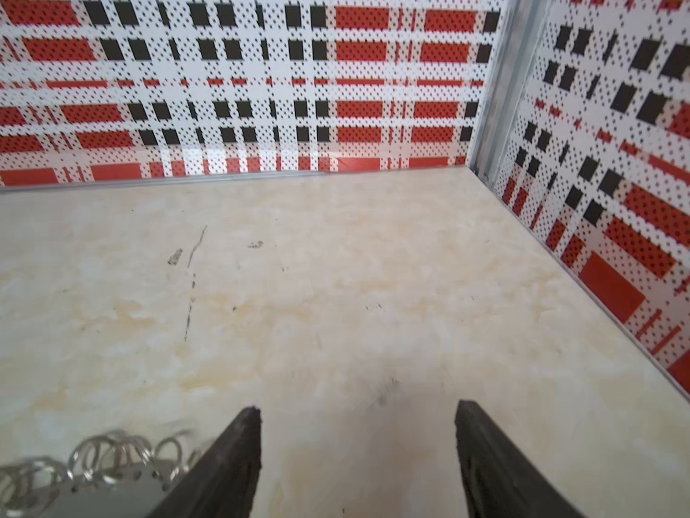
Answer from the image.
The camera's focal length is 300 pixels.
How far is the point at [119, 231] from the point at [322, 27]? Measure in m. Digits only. 0.327
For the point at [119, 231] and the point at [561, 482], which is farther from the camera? point at [119, 231]
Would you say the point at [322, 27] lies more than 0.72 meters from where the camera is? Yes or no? No.
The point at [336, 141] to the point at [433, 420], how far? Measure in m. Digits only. 0.391
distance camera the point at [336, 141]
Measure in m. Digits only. 0.470
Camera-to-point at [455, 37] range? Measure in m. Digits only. 0.396
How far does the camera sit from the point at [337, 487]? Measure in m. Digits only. 0.167
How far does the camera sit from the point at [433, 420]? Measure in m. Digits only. 0.191
